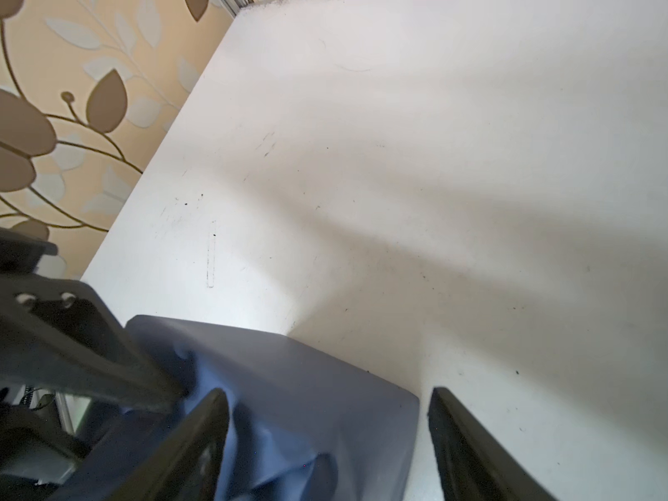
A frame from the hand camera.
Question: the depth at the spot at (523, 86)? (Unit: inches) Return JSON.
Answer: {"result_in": 9.1}

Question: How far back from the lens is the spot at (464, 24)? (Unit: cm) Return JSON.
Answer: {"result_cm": 27.9}

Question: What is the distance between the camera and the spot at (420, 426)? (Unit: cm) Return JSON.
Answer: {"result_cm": 19.2}

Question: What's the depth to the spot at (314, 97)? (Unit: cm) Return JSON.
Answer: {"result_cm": 35.7}

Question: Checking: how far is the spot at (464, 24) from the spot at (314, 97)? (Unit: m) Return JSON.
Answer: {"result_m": 0.177}

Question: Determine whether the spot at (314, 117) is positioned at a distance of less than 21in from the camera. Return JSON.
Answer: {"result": true}

